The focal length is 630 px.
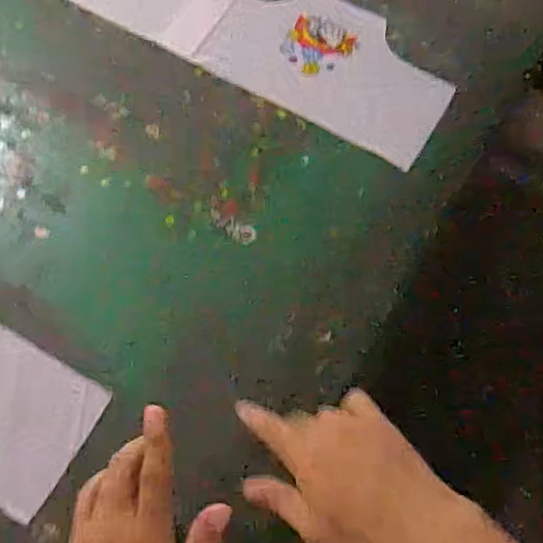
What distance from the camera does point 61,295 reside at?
0.62 metres

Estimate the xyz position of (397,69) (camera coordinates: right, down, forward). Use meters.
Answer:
(0.140, -0.225, 0.692)

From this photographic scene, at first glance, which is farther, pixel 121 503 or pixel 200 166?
pixel 200 166

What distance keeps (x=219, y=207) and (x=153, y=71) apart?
0.626 ft

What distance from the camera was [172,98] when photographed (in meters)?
0.69

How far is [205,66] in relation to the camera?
70.3 cm

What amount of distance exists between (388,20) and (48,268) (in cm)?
46.8

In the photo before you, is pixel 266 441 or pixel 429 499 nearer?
pixel 429 499

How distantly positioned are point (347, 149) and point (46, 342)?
0.36 metres

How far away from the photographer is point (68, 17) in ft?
2.41

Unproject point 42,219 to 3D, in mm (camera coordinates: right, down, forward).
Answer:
(-235, -54, 643)

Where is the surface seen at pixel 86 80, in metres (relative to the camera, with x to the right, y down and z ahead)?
(-0.211, -0.217, 0.701)

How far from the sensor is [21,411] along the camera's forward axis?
0.58 m

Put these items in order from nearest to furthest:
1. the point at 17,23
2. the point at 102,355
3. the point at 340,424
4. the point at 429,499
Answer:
the point at 429,499, the point at 340,424, the point at 102,355, the point at 17,23

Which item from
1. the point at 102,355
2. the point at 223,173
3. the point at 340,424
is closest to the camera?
the point at 340,424

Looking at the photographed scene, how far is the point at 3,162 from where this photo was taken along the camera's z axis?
0.67 metres

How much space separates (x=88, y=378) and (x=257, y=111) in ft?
1.07

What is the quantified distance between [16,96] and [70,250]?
20.9 cm

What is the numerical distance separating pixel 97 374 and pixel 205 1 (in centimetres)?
45.0

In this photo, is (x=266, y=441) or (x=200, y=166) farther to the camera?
(x=200, y=166)

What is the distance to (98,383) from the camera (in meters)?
0.59

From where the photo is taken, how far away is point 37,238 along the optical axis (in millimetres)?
638

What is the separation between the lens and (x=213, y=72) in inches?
27.63
